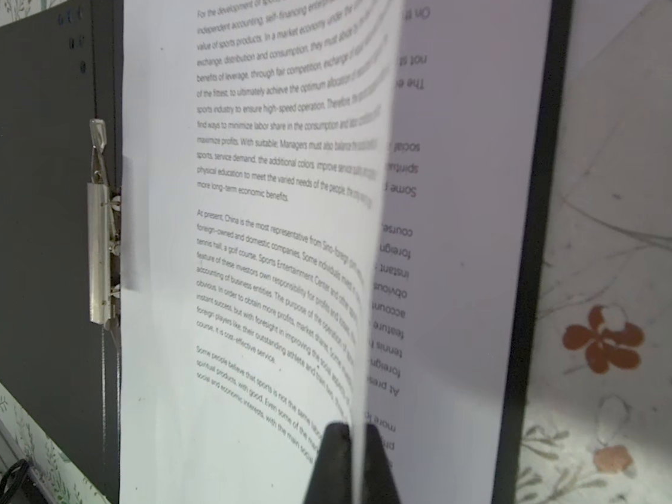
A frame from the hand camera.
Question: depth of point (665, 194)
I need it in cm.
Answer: It's 8.9 cm away.

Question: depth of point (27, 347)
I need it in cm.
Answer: It's 36.3 cm away.

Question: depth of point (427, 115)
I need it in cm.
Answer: It's 11.9 cm away.

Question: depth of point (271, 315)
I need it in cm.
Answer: It's 17.1 cm away.

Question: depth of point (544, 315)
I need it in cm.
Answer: It's 10.9 cm away.

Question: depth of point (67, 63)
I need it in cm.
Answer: It's 25.8 cm away.

